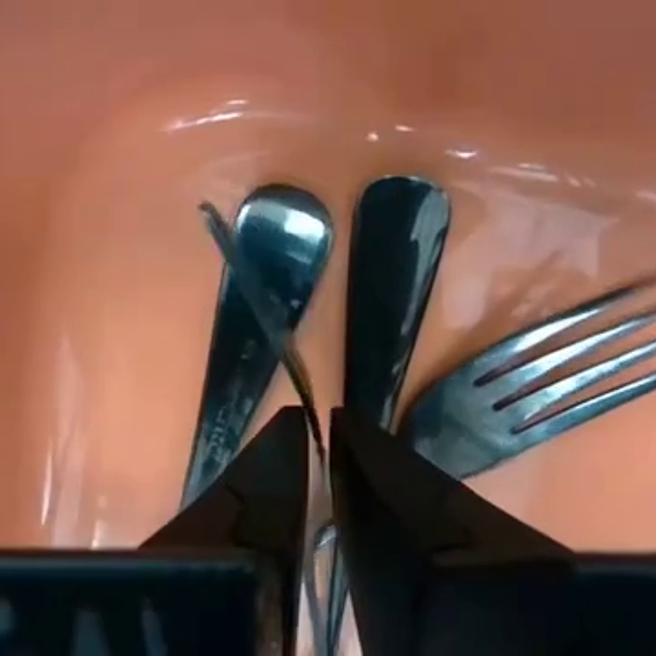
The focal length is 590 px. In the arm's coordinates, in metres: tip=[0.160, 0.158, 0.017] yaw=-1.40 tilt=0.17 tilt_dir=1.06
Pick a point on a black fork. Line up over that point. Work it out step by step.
Black fork: at (261, 301)
Where the gripper would land: (321, 400)
Offset right in the picture ≈ -0.013 m
Offset up in the picture ≈ 0.020 m
Picture right, in the arm's axes = (cos(yaw), sin(yaw)) = (cos(-1.40), sin(-1.40)) = (0.170, -0.985)
Picture up, in the arm's axes = (-sin(yaw), cos(yaw)) = (0.985, 0.170)
Move = offset right * picture right + offset up * picture up = -0.013 * (0.170, -0.985) + 0.020 * (0.985, 0.170) = (0.017, 0.016) m
Target = tip + move = (0.160, 0.158) + (0.017, 0.016) = (0.177, 0.174) m
Distance to move = sqrt(0.017^2 + 0.016^2) = 0.023 m
Lined up before the move (within 0.02 m)? 0.023 >= 0.02, so no
